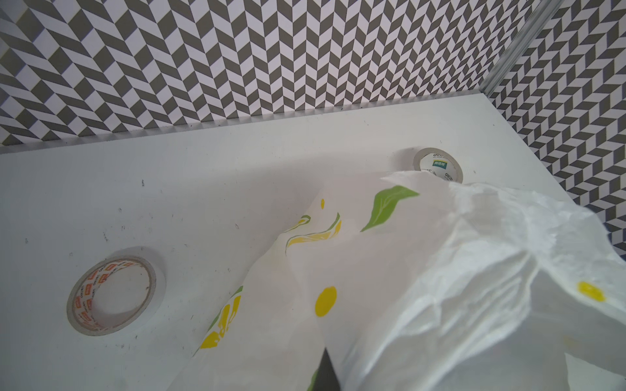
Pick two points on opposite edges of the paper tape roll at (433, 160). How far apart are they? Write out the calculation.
True span: about 9.8 cm
Opposite edges: (415, 155), (461, 170)
Span in the image = sqrt((461 - 415)^2 + (170 - 155)^2) = 48 px
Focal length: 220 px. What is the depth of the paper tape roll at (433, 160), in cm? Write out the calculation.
Depth = focal length * true span / span in the image = 220 * 9.8 / 48 = 44.9 cm
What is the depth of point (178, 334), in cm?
28.8
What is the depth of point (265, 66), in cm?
42.2
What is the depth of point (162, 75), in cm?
37.4
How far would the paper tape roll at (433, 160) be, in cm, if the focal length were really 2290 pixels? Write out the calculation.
Depth = focal length * true span / span in the image = 2290 * 9.8 / 48 = 467.5 cm
